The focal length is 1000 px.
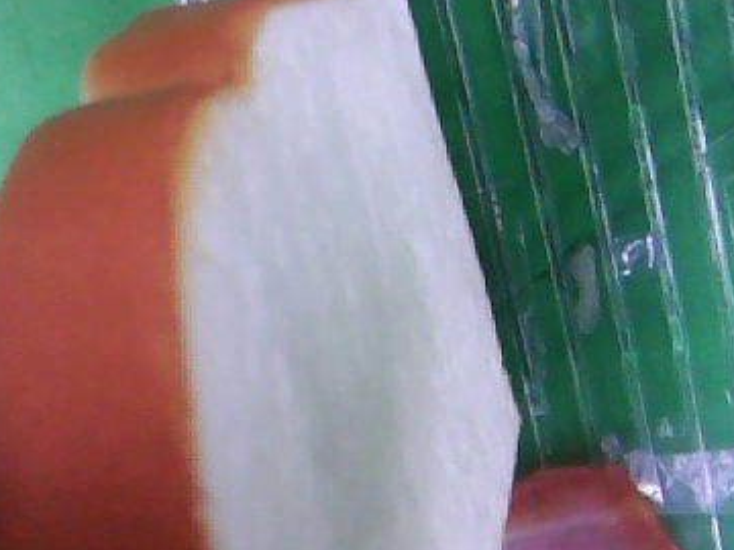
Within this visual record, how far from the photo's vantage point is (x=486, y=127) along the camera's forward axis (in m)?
0.202

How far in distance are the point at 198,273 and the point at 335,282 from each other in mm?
33

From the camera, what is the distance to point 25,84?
0.202m

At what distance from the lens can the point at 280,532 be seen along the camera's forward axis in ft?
0.281

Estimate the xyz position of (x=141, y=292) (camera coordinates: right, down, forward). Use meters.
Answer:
(-0.017, 0.001, 0.077)

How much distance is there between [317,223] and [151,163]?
1.13 inches

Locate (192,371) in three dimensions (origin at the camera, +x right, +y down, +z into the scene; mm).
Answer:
(-13, 7, 74)

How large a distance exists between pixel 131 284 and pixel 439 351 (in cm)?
8.3

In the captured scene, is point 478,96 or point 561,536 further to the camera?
point 561,536

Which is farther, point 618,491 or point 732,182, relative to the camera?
point 618,491

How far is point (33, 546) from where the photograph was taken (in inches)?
3.04

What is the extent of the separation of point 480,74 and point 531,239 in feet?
0.122

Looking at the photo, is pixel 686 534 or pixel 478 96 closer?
pixel 478 96

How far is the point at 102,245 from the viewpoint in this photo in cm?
7.9

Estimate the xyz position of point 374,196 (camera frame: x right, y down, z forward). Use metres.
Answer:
(0.001, -0.010, 0.131)

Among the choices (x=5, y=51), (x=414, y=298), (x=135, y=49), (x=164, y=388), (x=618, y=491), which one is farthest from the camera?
(x=618, y=491)

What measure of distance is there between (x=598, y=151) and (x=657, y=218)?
0.020 metres

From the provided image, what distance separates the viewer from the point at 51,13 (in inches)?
7.72

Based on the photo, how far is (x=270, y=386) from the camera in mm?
87

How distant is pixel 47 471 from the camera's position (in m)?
0.077

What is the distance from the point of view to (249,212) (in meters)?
0.088

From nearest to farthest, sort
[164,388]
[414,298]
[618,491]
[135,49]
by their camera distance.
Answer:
1. [164,388]
2. [135,49]
3. [414,298]
4. [618,491]
